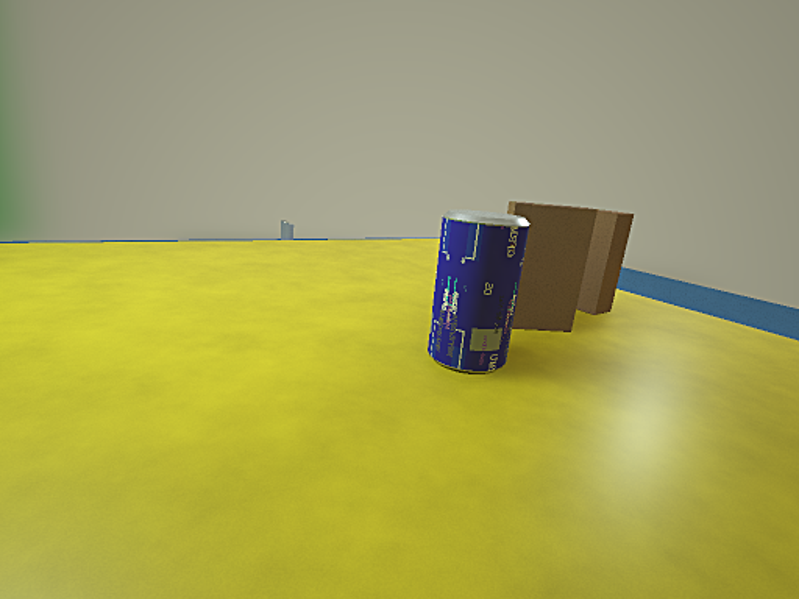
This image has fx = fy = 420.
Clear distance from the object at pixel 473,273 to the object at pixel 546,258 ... 6.2 cm
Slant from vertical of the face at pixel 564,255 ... 0°
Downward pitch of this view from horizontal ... 17°
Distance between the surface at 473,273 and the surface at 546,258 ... 15.1 cm
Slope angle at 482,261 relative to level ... 90°
